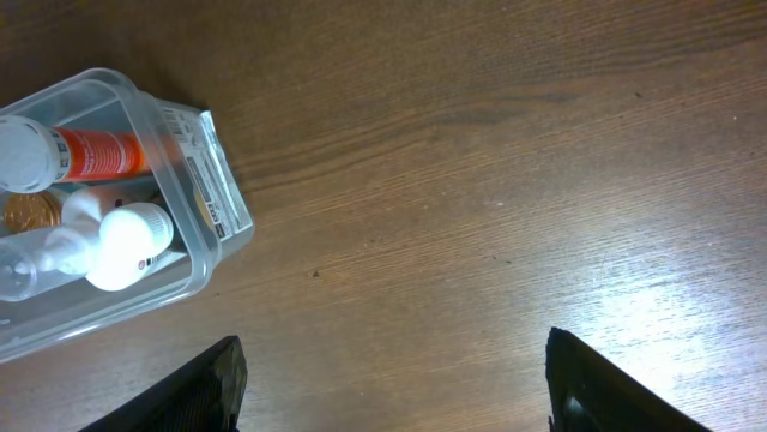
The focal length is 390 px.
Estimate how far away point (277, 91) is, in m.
0.296
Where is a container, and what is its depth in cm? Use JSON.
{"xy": [94, 102], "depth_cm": 22.2}
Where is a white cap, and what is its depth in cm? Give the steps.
Position in the image: (28, 143)
Edges: (29, 119), (29, 192)
Span in the image = 192 - 119 = 73 px
Real span: about 3.3 cm
Depth = focal length * real span / span in the image = 390 * 3.3 / 73 = 17.6 cm
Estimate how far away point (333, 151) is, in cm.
30.0
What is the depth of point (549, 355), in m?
0.094
